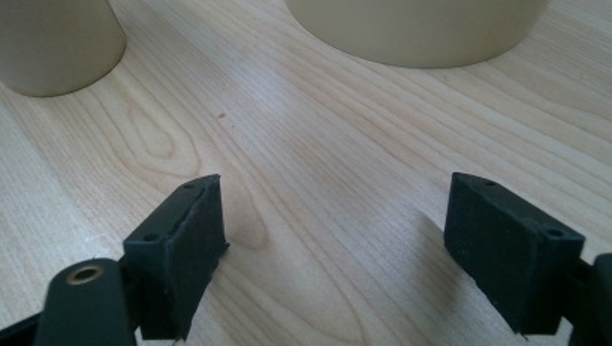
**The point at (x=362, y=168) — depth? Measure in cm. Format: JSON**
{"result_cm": 11.8}

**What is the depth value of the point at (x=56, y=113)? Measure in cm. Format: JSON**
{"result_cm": 13.1}

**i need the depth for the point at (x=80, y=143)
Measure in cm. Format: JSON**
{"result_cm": 12.4}

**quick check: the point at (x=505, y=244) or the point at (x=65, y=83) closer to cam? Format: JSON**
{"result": "point at (x=505, y=244)"}

